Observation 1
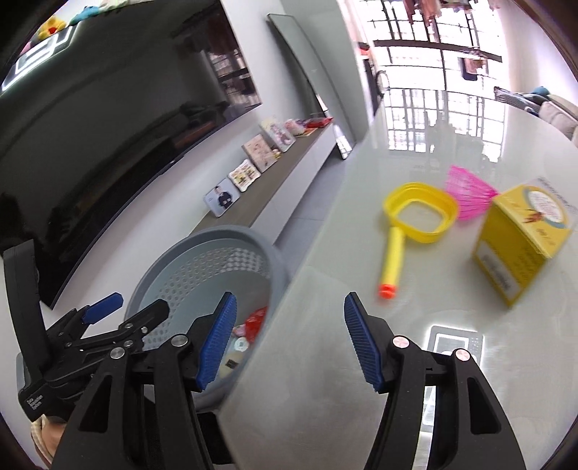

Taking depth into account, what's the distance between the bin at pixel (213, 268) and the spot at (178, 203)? approximately 27.0 in
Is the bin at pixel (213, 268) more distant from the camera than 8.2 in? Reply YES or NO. YES
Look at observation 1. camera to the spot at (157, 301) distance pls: approximately 6.1 in
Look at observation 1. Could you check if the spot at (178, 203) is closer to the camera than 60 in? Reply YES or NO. YES
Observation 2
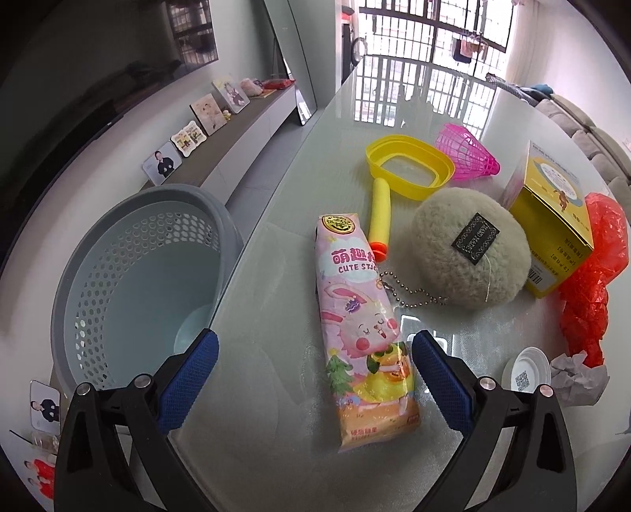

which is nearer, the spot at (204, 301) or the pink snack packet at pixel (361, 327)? the pink snack packet at pixel (361, 327)
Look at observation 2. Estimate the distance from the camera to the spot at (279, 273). approximately 5.7 in
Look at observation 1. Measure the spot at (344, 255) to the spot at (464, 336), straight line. approximately 5.0 in
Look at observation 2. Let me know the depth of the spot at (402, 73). approximately 17.2 in
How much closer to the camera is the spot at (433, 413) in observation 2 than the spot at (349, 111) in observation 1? 69.9 in
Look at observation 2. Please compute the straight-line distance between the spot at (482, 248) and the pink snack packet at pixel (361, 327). approximately 2.8 in
